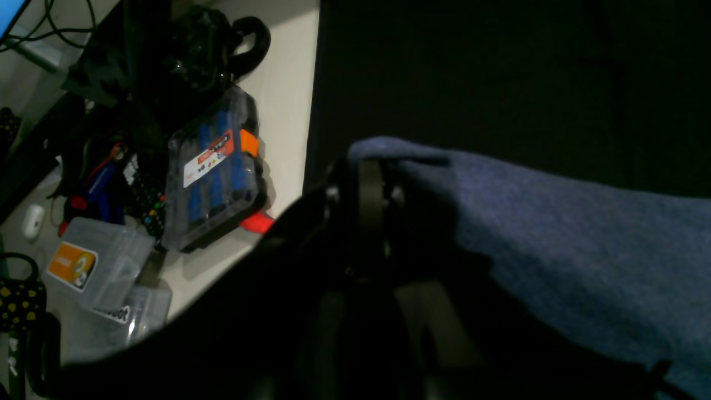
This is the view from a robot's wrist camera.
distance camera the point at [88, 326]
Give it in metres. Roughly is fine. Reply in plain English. From the lens, the point at [88, 326] is about 0.33 metres away.
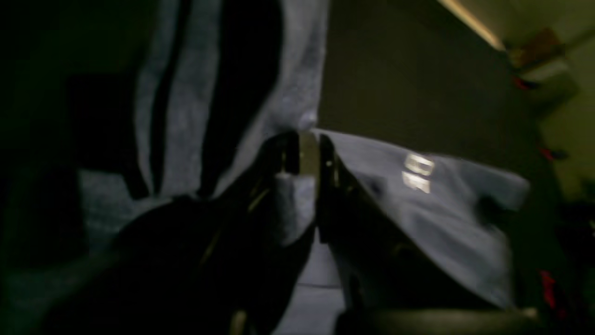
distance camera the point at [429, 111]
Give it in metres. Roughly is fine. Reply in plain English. From the lens, the point at [429, 111] is about 0.37 metres away.
